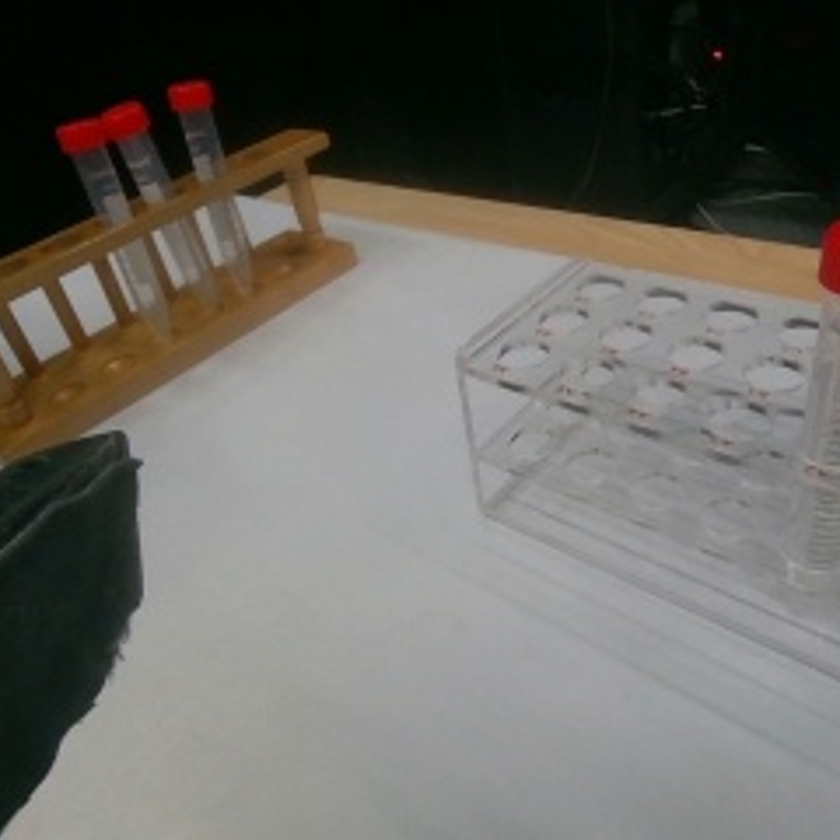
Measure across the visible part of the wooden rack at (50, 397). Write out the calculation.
Physical size ≈ 8.1 cm
Edges: (115, 229), (181, 372)
Size in the image = √((181 − 115)² + (372 − 229)²) = 157 px
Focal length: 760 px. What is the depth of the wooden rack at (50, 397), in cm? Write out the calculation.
Depth = focal length × physical size / size in the image = 760 × 8.1 / 157 = 39.2 cm
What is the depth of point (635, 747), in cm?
21.0
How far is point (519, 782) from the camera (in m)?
0.207
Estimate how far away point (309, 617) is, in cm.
26.6
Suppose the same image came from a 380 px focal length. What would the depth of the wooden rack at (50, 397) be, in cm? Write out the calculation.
Depth = focal length × physical size / size in the image = 380 × 8.1 / 157 = 19.6 cm
